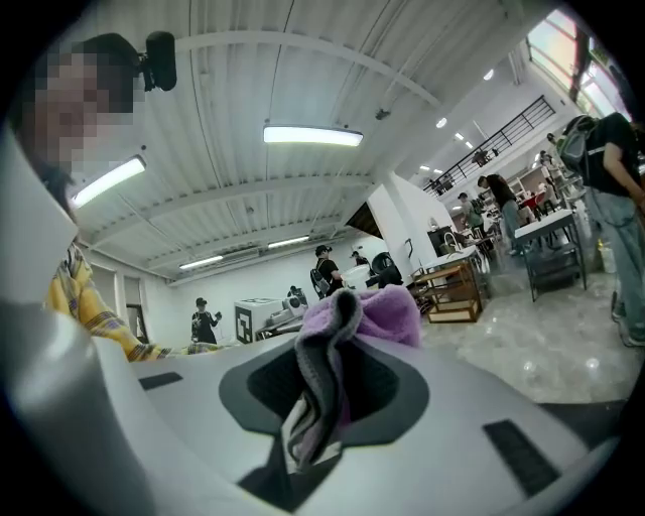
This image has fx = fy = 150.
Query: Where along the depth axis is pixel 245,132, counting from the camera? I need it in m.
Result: Roughly 1.295m.
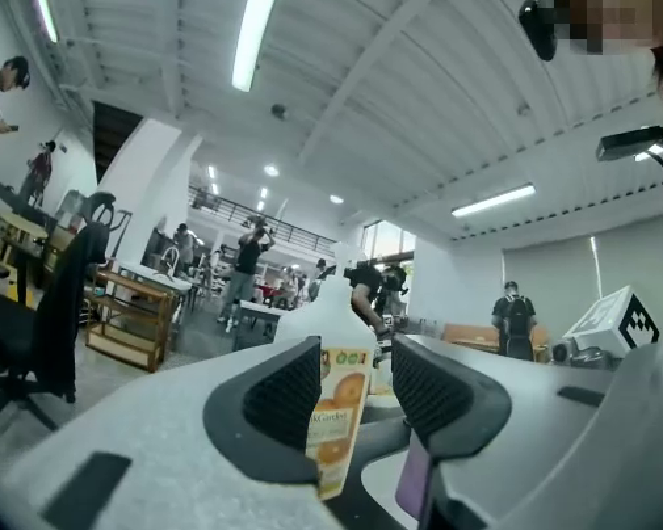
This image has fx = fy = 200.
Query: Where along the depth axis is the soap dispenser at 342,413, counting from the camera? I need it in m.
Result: Roughly 0.180m.
